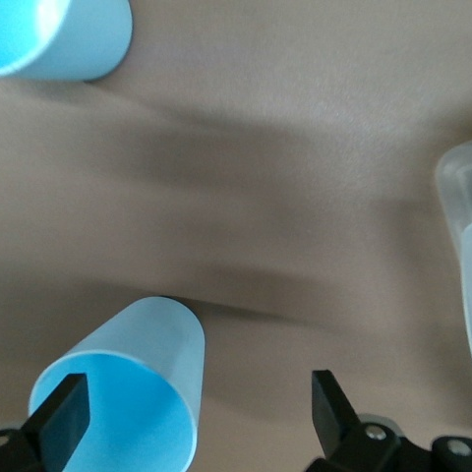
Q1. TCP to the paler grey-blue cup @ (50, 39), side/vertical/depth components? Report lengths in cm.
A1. Measured from the fingertips in the gripper frame, the paler grey-blue cup @ (50, 39) lies 5.2 centimeters to the left, 13.3 centimeters up and 1.3 centimeters back.

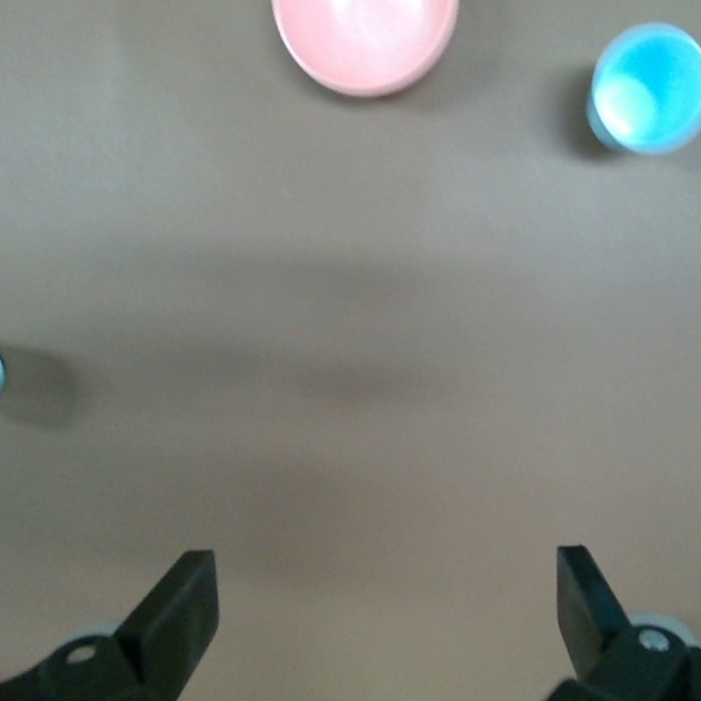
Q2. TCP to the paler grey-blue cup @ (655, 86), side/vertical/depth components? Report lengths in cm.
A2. Measured from the fingertips in the gripper frame, the paler grey-blue cup @ (655, 86) lies 19.2 centimeters to the right, 22.7 centimeters up and 31.3 centimeters forward.

